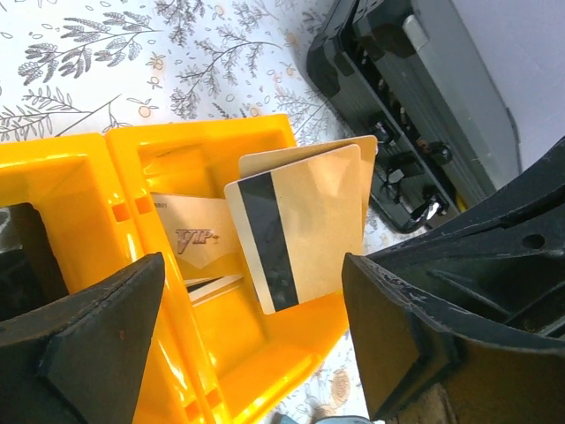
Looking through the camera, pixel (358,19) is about 34.3 cm away.
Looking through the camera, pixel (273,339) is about 28.4 cm away.
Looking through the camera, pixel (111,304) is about 9.3 cm away.
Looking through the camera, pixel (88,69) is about 23.3 cm away.
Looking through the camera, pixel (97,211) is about 15.2 cm away.
